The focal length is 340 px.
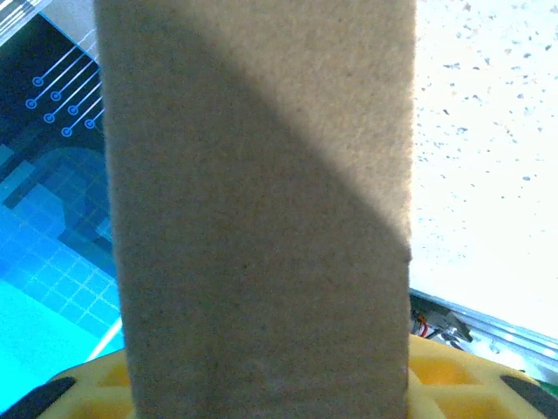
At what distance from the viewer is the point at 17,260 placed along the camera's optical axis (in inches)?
24.48

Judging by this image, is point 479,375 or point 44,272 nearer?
point 479,375

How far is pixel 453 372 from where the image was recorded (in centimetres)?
6.7

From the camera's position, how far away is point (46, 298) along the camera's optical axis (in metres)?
0.64

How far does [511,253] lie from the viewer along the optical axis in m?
0.22

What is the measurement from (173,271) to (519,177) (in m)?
0.17

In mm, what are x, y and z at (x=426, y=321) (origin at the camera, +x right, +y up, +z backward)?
(206, -153, -478)

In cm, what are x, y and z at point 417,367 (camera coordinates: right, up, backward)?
(2.8, -3.2, -7.0)

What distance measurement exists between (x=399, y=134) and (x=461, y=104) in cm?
11.6

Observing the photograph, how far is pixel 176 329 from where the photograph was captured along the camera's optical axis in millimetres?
52

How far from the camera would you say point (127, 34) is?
1.83 inches

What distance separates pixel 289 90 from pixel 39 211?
734mm

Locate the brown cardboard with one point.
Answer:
(261, 218)

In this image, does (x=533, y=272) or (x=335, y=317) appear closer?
(x=335, y=317)

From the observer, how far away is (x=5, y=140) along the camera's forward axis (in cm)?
60.9

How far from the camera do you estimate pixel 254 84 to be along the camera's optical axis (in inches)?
1.95

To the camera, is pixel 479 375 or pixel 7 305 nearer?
pixel 479 375

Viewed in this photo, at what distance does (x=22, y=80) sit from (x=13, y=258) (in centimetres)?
32.5
